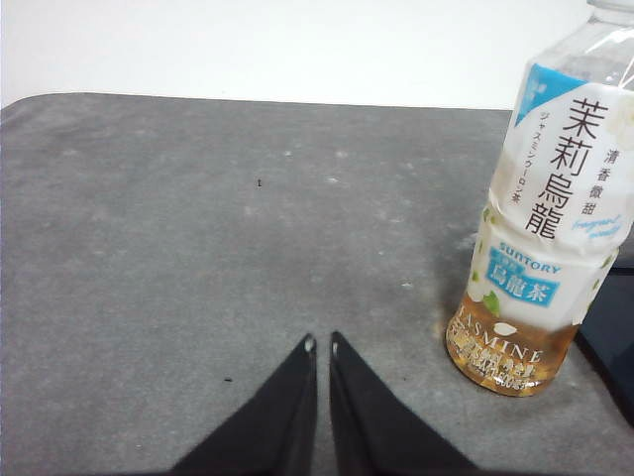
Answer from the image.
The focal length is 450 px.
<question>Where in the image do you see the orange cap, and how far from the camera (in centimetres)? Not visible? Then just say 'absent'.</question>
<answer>absent</answer>
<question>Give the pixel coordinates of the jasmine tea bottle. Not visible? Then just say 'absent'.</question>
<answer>(550,213)</answer>
